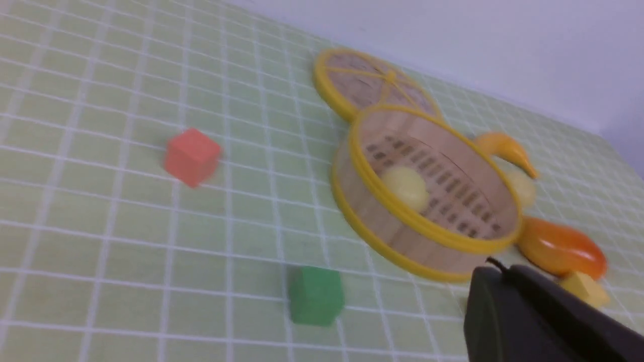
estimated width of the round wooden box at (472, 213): 19.7cm.
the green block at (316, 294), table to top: 3.5cm.
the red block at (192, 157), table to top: 3.7cm.
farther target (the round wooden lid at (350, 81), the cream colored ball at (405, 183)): The round wooden lid.
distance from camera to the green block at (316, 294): 36.5cm.
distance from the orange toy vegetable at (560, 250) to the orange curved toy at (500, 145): 23.0cm.
